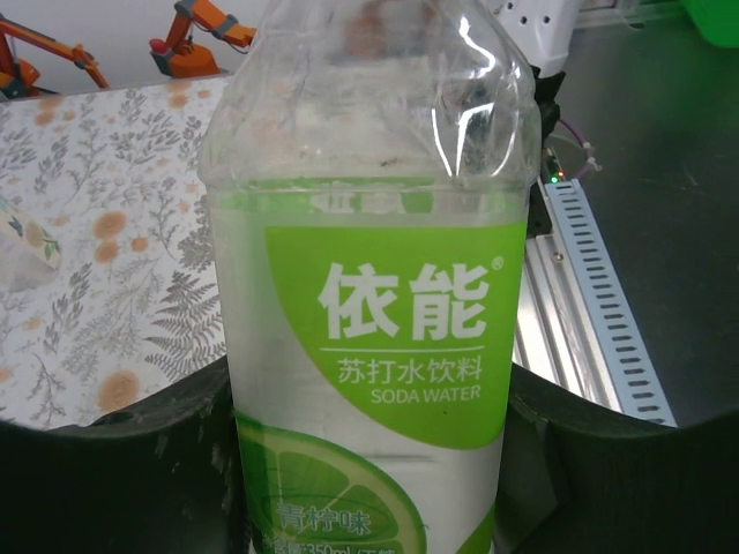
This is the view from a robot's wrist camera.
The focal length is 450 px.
Give me the range from the camera to the surface at column 529, row 427. A rough figure will do. 3 inches
When you look at this photo, can you tell me which of the two, the bottle @ column 370, row 300 or the surface at column 546, row 45, is positioned farther away from the camera that took it? the surface at column 546, row 45
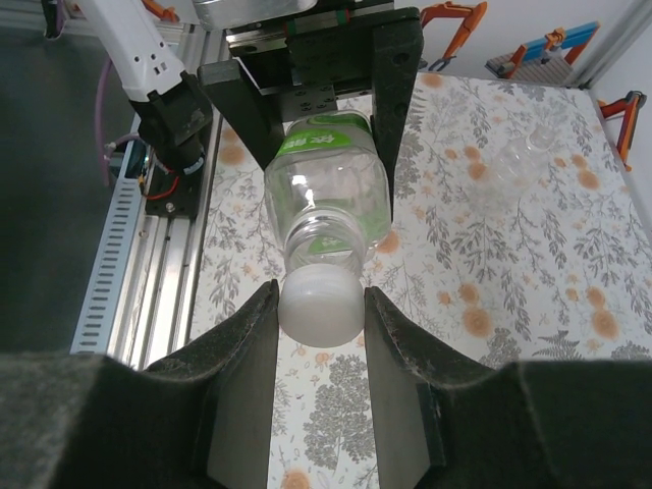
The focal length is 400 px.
Give me the range from the camera to the small round white plastic cap @ column 322, row 302. A rough figure will do. 6 inches
When you look at this photo, can you tell me which of the two, the surface at column 264, row 277 or the green label @ column 314, row 140, is positioned farther away from the camera that took it? the surface at column 264, row 277
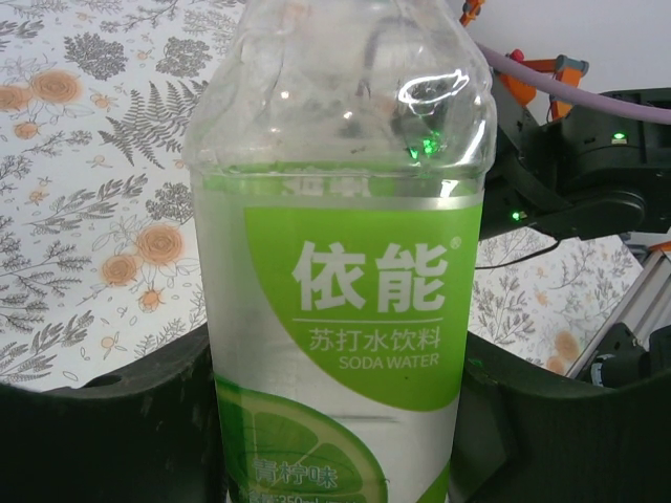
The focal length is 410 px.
Give me the range from the camera to the surface at column 59, row 310. A rough figure will do. 13 inches
When you look at this photo, can you tell me which of the two, the surface at column 467, row 436 or the surface at column 639, row 361, is positioned farther away from the camera that took it? the surface at column 639, row 361
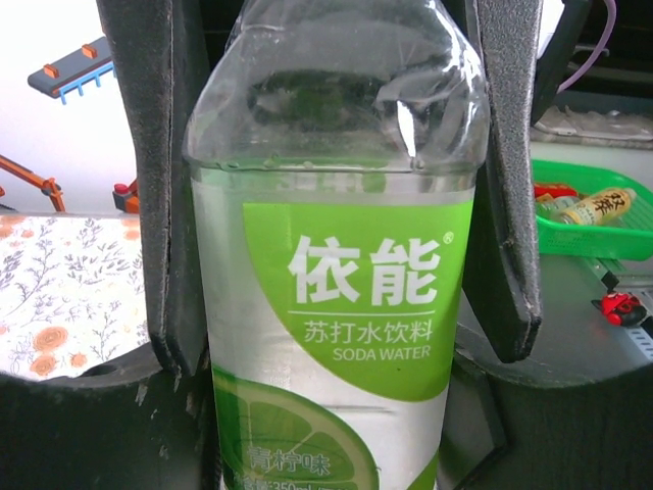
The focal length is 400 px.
Give me the range from the camera to the green basket @ column 592, row 219. A rough figure will do. 31 inches
When you look at this photo, can you tell me which of the two, the surface at column 95, row 241 or the surface at column 533, row 22, is positioned farther away from the camera that took it? the surface at column 95, row 241
